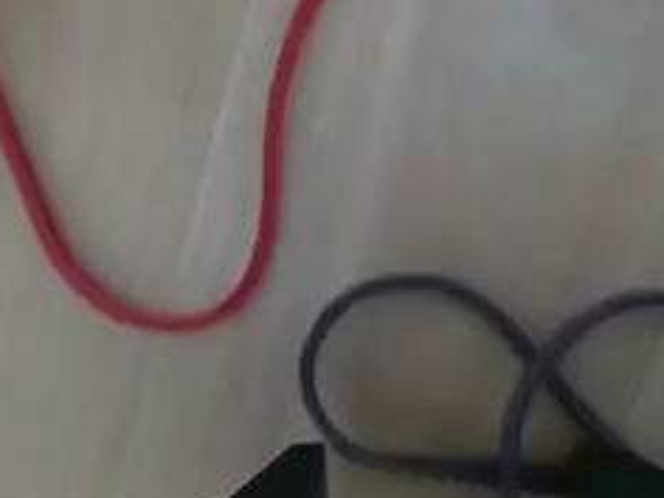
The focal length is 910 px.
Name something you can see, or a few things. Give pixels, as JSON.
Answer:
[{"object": "red rubber band", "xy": [57, 63]}, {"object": "figure-eight grey rubber band", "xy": [566, 392]}]

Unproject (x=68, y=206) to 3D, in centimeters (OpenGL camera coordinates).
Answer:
(-3.3, 0.5, -11.6)

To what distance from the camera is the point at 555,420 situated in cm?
11.0

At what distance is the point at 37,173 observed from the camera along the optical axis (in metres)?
0.116

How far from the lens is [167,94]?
11.4cm

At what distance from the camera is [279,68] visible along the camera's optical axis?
112 mm

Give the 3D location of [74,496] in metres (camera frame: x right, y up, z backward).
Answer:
(-0.033, -0.032, -0.117)

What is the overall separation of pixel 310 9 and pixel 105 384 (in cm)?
5.3

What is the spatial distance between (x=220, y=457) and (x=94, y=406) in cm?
1.8

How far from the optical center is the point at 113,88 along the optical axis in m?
0.115

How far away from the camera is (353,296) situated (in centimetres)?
11.2

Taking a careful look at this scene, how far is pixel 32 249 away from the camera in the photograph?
0.117 m

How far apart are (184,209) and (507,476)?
52mm

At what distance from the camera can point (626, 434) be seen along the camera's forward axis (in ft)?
0.357
